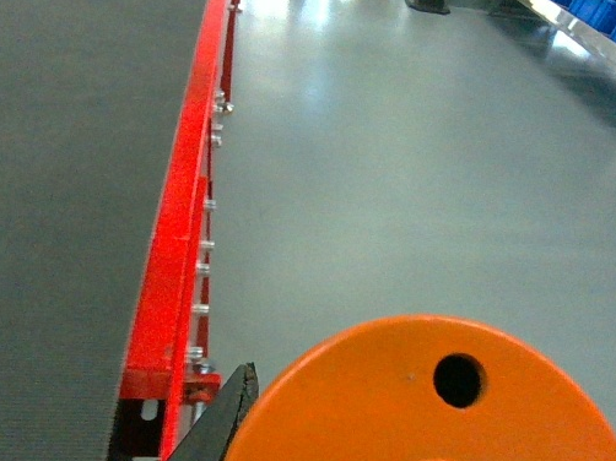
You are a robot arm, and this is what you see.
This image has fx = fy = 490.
(1) Which one is less deep in the scene, the orange cap at (437, 440) or the point at (42, 350)?
Solution: The orange cap at (437, 440).
(2) Say the depth of the point at (1, 453). [cm]
Solution: Roughly 25.6 cm.
(3) The point at (193, 82) is how far from the orange cap at (437, 440)? [cm]
Solution: Roughly 62.0 cm.
(4) For my depth test, please say which of the point at (333, 370) and the point at (25, 98) is the farther object.
Solution: The point at (25, 98).
(5) Estimate the distance from the camera to the point at (10, 407). [cm]
Solution: Roughly 27.5 cm.
(6) If I'm looking through this camera, how far away is the point at (193, 82)? [cm]
Solution: Roughly 62.5 cm.
(7) How far away from the viewer does the point at (312, 455) sit? [cm]
Solution: Roughly 6.6 cm.
